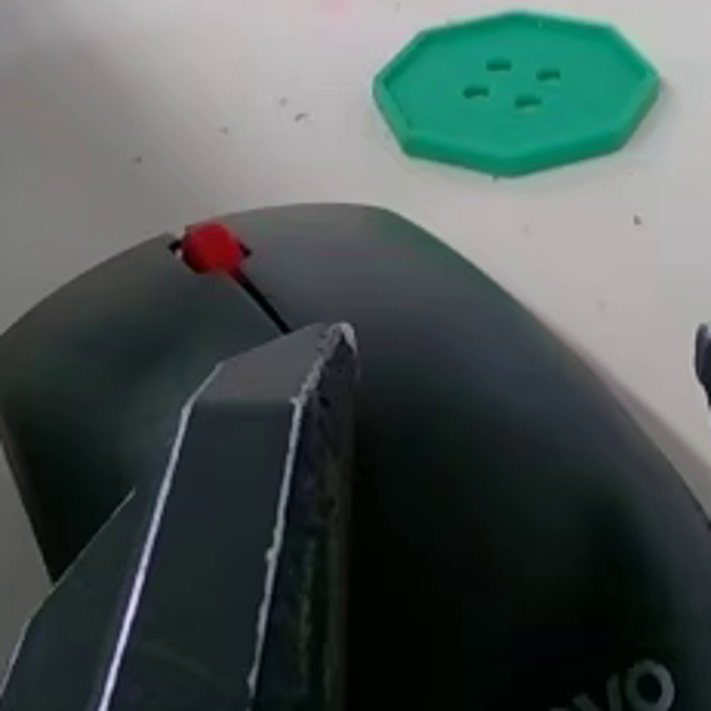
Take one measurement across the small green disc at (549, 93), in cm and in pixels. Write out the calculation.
Real size ~ 4.4 cm
Opposite edges: (377, 93), (657, 93)
Size in pixels = 657 - 377 = 280 px
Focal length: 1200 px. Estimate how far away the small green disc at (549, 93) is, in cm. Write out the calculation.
Depth = focal length * real size / size in pixels = 1200 * 4.4 / 280 = 18.9 cm
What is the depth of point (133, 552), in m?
0.066
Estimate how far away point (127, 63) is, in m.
0.217
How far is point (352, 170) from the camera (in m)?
0.184
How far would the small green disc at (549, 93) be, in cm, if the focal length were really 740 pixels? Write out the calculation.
Depth = focal length * real size / size in pixels = 740 * 4.4 / 280 = 11.6 cm
